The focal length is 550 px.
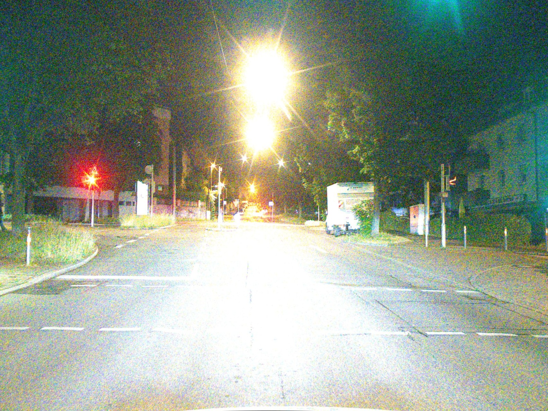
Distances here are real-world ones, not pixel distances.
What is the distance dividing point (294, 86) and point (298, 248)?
23.0 metres

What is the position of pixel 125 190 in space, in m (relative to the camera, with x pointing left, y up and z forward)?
(14.46, 1.37, 53.81)

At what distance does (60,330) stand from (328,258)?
12.0 meters

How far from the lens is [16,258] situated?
14574 millimetres

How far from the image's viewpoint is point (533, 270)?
1375 cm

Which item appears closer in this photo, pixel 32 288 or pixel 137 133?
pixel 32 288

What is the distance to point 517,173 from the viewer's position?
3952 cm

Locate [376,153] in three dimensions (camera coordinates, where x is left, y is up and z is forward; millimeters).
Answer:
(-4894, 2356, 26431)

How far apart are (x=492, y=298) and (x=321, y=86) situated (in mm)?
35303

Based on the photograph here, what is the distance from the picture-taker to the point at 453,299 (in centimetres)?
998

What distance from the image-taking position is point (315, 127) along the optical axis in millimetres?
43008

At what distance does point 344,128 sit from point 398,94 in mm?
3114

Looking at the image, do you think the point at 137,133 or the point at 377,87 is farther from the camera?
the point at 137,133

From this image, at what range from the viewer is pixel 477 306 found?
9.30 metres

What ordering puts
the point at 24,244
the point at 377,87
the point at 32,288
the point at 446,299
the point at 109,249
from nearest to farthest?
the point at 446,299 → the point at 32,288 → the point at 24,244 → the point at 109,249 → the point at 377,87

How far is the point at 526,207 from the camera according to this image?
37.7 meters

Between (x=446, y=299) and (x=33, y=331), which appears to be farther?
(x=446, y=299)

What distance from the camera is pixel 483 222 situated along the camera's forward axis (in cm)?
2739

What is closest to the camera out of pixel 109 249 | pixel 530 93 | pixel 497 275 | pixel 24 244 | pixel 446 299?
pixel 446 299

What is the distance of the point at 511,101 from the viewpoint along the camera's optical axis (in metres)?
44.7

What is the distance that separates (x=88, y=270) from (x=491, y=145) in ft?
123

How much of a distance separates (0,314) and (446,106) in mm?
21588

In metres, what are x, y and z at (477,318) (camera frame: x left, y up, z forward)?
(-3.00, -1.59, 8.22)
